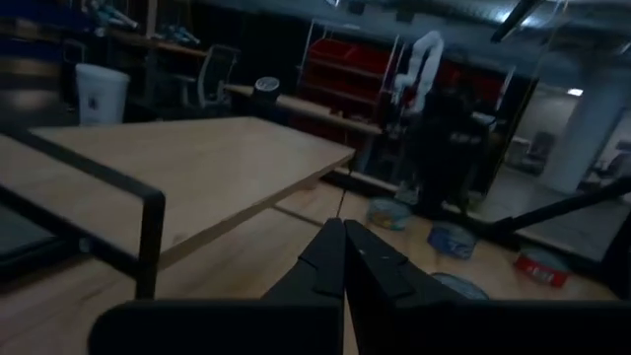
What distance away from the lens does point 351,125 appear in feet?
9.534

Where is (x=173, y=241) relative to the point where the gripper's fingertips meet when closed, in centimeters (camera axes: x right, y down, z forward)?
(-8.4, 1.2, 5.4)

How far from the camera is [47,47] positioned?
10.854 ft

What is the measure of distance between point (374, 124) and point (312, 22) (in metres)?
1.595

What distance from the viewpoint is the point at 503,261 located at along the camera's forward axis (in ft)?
2.012

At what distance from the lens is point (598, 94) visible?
407.5cm

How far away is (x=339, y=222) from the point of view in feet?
0.338

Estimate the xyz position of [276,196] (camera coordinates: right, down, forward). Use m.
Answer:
(-0.034, 0.014, 0.266)

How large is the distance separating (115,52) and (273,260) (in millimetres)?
3957

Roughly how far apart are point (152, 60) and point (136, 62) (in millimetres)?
195

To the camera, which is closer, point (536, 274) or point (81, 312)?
point (81, 312)

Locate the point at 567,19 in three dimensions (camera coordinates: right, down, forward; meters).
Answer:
(3.215, -2.075, 4.073)

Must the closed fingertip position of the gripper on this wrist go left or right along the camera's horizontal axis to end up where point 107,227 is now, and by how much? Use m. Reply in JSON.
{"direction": "left", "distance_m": 0.116}

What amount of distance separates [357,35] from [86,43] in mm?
2968

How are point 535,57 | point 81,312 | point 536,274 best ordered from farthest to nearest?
point 535,57
point 536,274
point 81,312

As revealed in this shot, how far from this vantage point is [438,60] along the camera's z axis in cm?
242.1

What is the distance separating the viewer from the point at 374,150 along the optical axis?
3339 mm

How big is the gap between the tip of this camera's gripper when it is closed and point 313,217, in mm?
480

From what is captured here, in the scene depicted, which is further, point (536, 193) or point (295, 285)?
point (536, 193)

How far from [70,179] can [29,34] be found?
4.364 m

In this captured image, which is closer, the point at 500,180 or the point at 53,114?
the point at 53,114

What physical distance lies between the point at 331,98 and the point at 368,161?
36.83 inches

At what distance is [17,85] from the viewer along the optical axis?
3264 millimetres

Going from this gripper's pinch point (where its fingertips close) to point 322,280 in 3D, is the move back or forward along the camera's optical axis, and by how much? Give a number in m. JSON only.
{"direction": "back", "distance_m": 0.045}

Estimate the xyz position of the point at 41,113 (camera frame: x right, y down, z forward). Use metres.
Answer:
(-2.638, -0.636, 3.025)

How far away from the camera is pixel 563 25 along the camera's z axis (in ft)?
13.428

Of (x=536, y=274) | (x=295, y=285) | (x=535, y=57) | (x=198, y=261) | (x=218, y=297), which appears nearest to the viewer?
(x=295, y=285)
